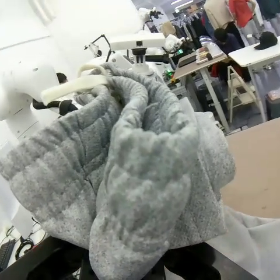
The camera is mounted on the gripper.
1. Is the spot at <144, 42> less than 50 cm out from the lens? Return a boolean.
True
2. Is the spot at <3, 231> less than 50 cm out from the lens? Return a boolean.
False
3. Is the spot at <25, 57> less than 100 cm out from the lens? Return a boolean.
False
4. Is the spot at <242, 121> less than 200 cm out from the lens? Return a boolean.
False
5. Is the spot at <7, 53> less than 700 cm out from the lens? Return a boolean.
True
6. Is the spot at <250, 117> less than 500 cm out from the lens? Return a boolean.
True
